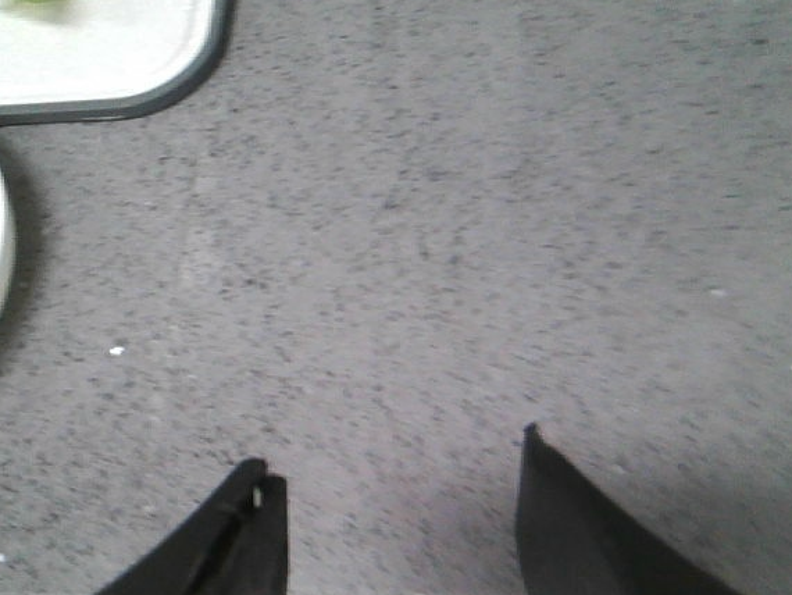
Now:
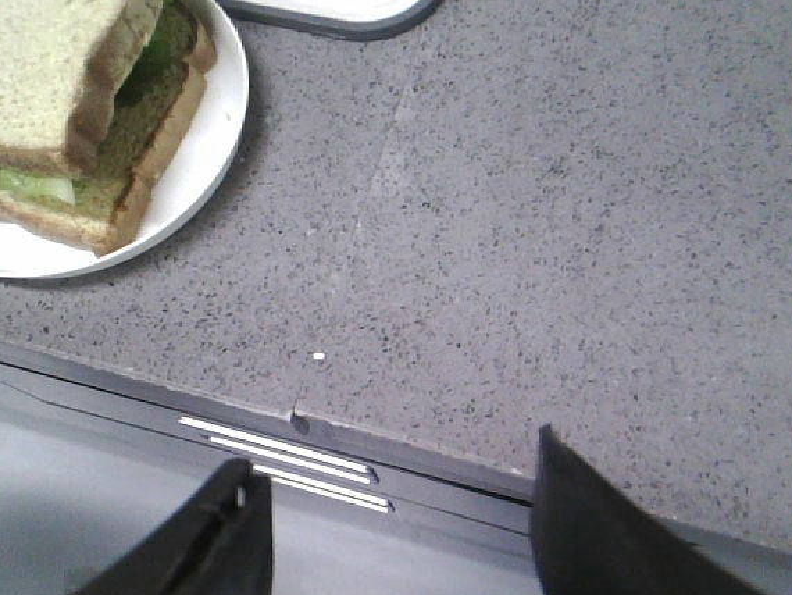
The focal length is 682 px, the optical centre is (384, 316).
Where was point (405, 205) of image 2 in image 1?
[224, 289]
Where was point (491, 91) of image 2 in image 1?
[298, 135]
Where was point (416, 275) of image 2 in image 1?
[252, 371]
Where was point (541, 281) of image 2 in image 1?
[401, 340]
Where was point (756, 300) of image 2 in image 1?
[651, 298]
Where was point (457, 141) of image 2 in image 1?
[271, 200]
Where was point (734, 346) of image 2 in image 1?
[641, 360]
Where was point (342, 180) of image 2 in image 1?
[145, 278]
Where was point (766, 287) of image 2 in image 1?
[658, 279]
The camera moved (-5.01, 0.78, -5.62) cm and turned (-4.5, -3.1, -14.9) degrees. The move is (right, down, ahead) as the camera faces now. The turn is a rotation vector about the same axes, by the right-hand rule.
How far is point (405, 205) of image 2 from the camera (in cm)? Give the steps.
In image 1: (224, 289)
Lens distortion: small
With the camera's turn undone = (224, 289) rotated by (4.5, 3.1, 14.9) degrees = (280, 201)
Shift in x = 280 − 405 = -125 px
Pixels from centre = 280 − 384 = -104 px
Depth = (focal length × move right − pixels from centre × move ahead) ÷ shift = (682 × (-5.01) − (-104) × (-5.62)) ÷ (-125) = (-3416.82 − 584.48) ÷ (-125) = -4001.3 ÷ (-125) = 32.0 cm
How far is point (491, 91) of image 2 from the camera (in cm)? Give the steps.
In image 1: (298, 135)
Lens distortion: small
With the camera's turn undone = (298, 135) rotated by (4.5, 3.1, 14.9) degrees = (391, 66)
Shift in x = 391 − 491 = -100 px
Pixels from centre = 391 − 384 = 7 px
Depth = (focal length × move right − pixels from centre × move ahead) ÷ shift = (682 × (-5.01) − 7 × (-5.62)) ÷ (-100) = (-3416.82 − (-39.34)) ÷ (-100) = -3377.48 ÷ (-100) = 33.8 cm
